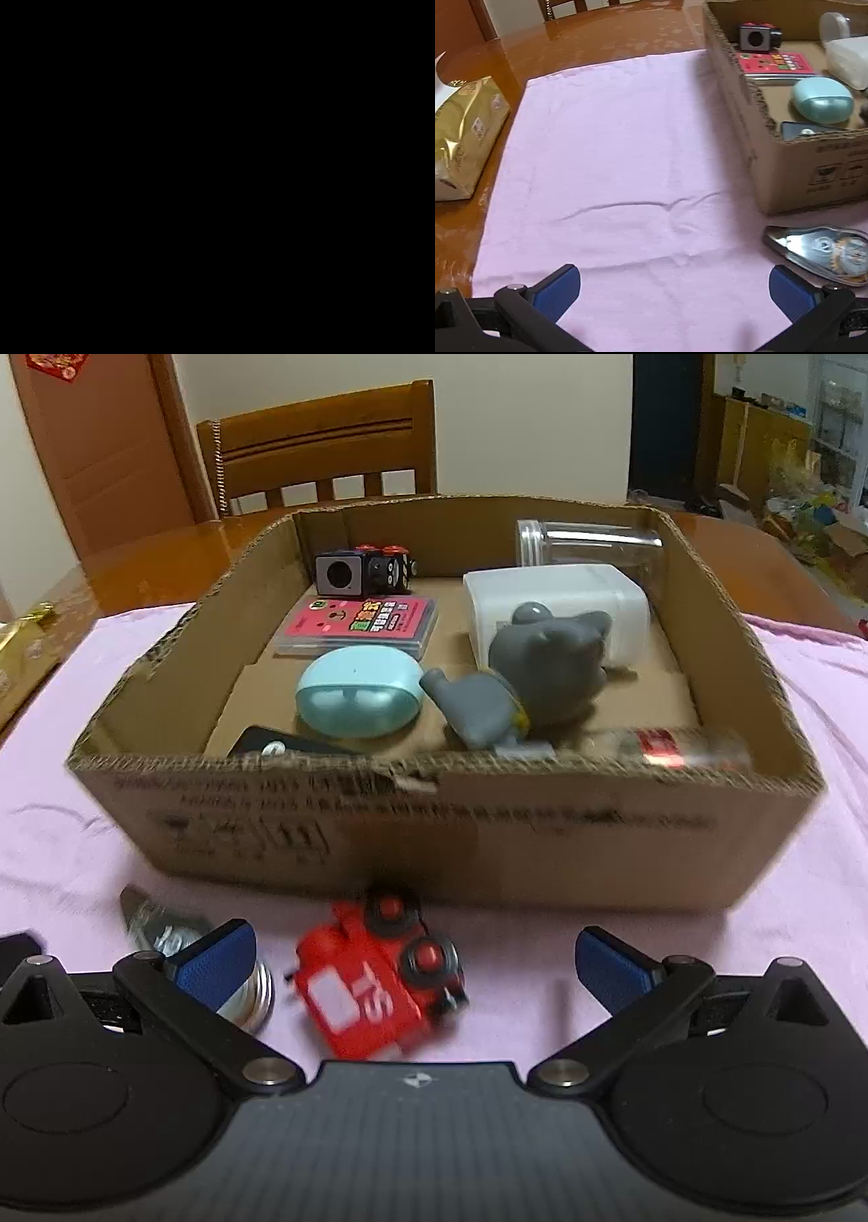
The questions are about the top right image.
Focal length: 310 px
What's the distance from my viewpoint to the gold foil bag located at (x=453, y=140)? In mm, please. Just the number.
249
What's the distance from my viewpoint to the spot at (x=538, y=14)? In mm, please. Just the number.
1826
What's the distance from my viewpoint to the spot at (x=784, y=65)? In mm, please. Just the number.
285
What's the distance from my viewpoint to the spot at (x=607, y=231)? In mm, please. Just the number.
221
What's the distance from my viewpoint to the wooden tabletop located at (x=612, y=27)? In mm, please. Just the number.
459
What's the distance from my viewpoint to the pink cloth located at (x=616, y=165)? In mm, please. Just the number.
261
